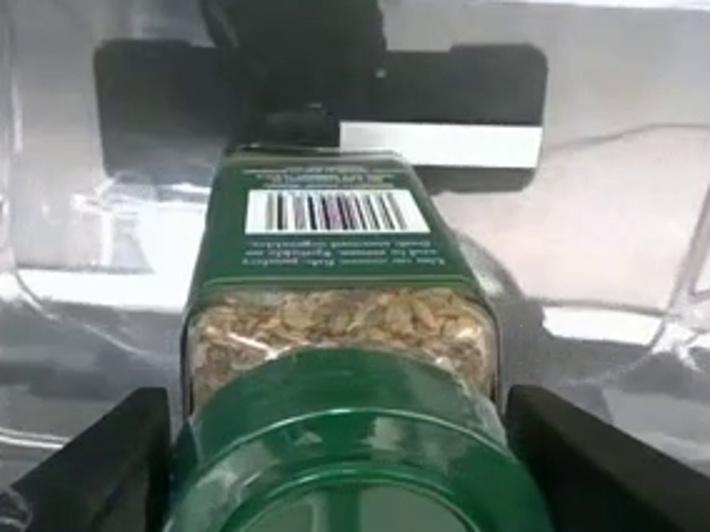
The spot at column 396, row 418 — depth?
About 8.7cm.
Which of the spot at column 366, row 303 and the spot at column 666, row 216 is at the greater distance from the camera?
The spot at column 666, row 216.
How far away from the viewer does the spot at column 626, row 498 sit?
About 7.7cm.
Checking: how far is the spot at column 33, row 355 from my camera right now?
About 19.9cm.
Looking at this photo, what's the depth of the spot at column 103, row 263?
About 19.1cm.
